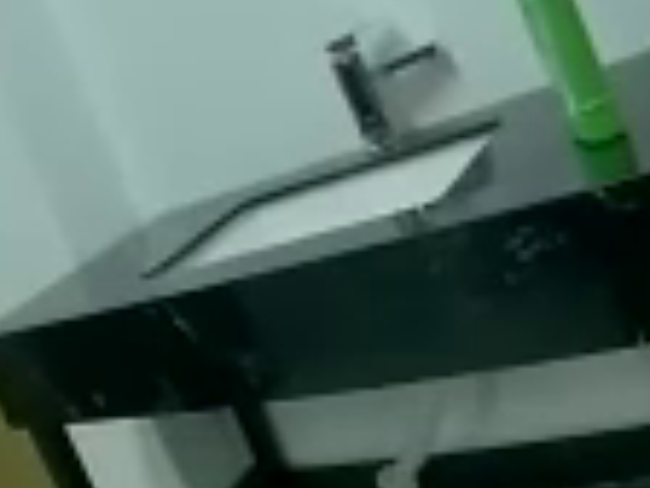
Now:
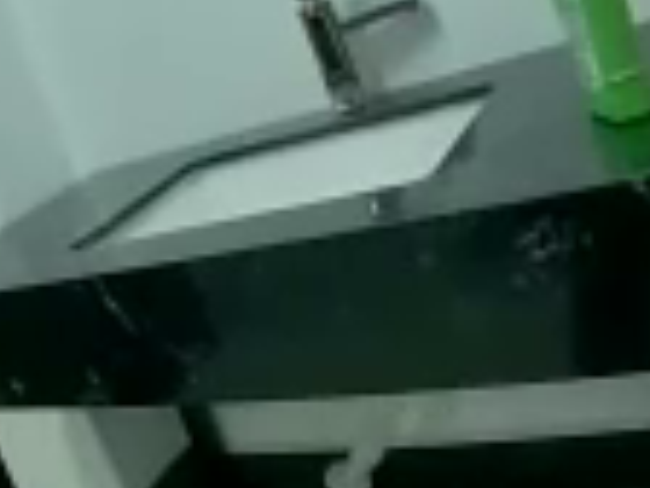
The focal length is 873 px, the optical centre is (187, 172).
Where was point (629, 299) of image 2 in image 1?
[603, 291]
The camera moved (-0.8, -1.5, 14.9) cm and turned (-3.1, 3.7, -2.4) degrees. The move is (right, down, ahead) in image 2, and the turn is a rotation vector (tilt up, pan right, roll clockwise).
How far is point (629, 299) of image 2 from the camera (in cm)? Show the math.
Match in image 1: (603, 291)
Lens distortion: too large to triangulate
Estimated depth ≈ 55.7 cm
